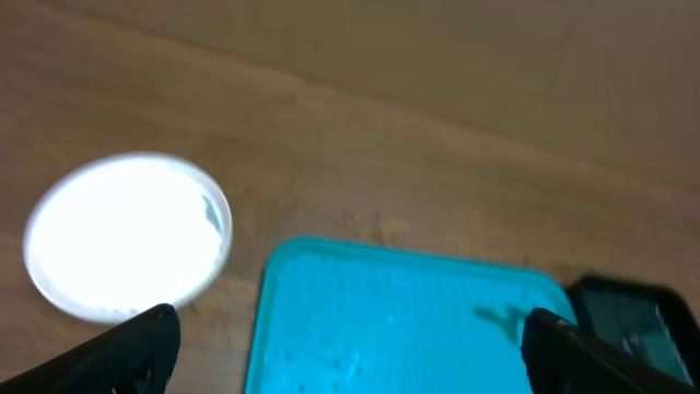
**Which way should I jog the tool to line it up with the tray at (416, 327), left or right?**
To reach the tray at (416, 327), the hand has to go right.

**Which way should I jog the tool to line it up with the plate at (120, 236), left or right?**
To reach the plate at (120, 236), the hand has to go left.

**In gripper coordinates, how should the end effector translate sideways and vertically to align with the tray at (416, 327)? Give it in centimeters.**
The alignment correction needed for the tray at (416, 327) in the gripper's own frame is 7.5 cm to the right and 24.6 cm down.

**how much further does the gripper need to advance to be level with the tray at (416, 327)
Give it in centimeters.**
In the pointing direction, the distance still to close between the jaws and the tray at (416, 327) is 23.5 cm.

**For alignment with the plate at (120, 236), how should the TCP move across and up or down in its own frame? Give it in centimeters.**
The alignment correction needed for the plate at (120, 236) in the gripper frame is 24.4 cm to the left and 12.8 cm down.

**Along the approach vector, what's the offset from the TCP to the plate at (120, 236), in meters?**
In the gripper's forward direction, the gap from the tips to the plate at (120, 236) measures 0.244 m.

